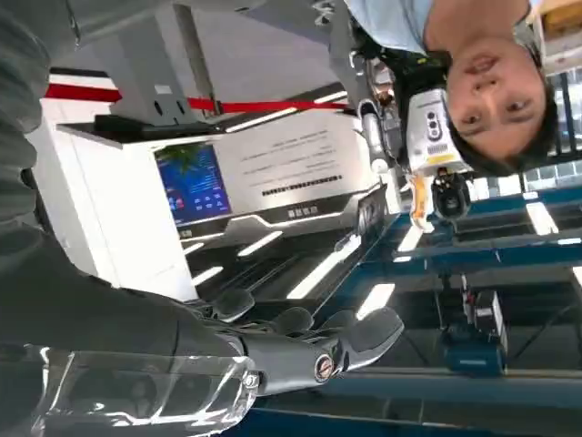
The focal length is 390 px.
Question: Which sits closer to the camera, the spot at (158,106) or the spot at (85,177), in this frame? Format: JSON
Answer: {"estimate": "spot at (158,106)"}

Question: Determine whether the spot at (88,236) is positioned at a distance of less than 3 feet from the camera. Format: JSON
Answer: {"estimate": false}

Question: In the actual world, the spot at (155,251) is how far from the spot at (85,177)? Report lengths in feet. Format: JSON
Answer: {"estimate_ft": 2.1}

Question: Does the spot at (155,251) appear deeper in the image than the spot at (442,392)? Format: JSON
Answer: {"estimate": true}

Question: What depth does the camera see the spot at (87,191) at? Report lengths in feet. Format: JSON
Answer: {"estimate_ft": 7.5}

Question: Could you estimate how far the spot at (122,113) is from the camera? Report lengths in feet. Format: JSON
Answer: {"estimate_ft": 3.7}

